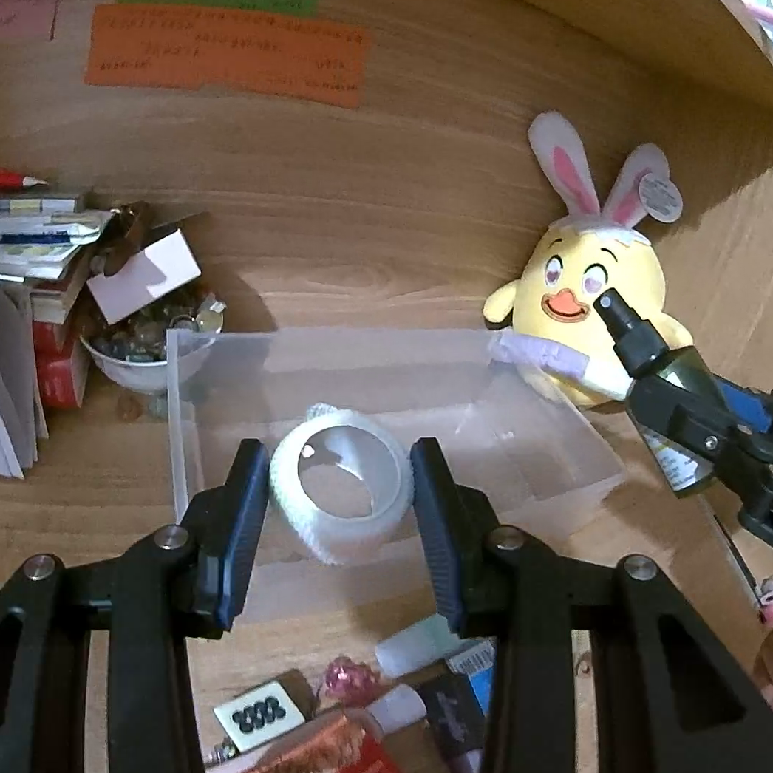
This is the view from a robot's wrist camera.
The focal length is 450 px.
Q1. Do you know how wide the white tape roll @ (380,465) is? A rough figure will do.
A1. approximately 37 millimetres

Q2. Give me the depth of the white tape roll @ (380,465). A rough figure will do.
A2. approximately 119 millimetres

